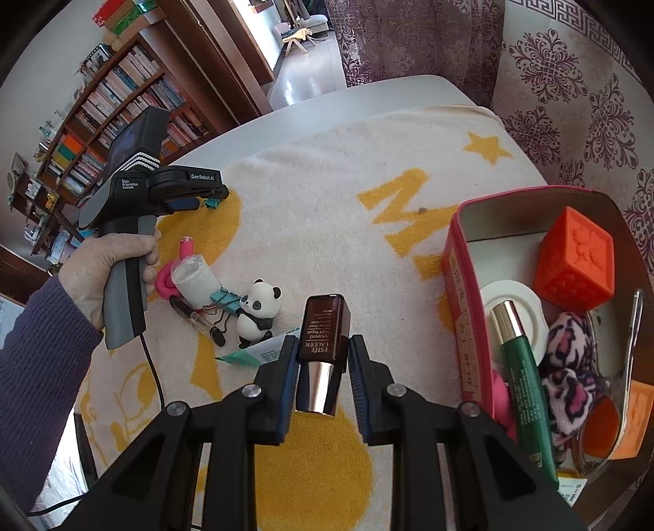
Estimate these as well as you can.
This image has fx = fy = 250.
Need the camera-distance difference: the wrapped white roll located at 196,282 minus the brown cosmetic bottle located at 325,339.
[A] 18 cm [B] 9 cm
[B]
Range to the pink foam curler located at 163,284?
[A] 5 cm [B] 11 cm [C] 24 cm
[C]
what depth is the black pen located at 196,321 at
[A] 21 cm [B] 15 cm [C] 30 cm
[A]
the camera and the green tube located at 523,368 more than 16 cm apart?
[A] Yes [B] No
[B]
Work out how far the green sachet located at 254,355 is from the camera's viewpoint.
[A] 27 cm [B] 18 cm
[B]
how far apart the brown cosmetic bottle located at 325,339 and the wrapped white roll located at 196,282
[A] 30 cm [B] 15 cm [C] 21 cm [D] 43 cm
[B]
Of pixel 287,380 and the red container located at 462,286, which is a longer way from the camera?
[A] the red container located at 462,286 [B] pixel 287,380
[A]
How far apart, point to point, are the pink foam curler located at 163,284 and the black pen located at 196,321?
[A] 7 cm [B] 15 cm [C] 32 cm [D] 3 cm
[A]
